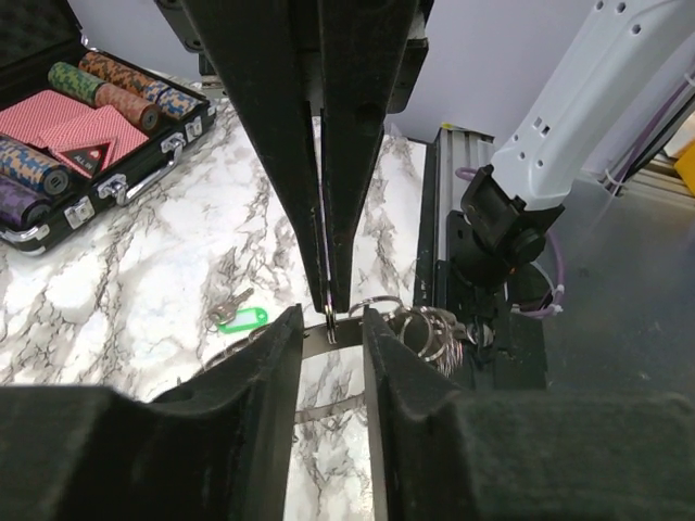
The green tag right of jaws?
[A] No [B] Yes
A
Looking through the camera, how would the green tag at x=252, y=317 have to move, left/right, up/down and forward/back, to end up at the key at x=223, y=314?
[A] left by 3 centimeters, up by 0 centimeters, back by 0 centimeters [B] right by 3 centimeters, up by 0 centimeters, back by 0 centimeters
A
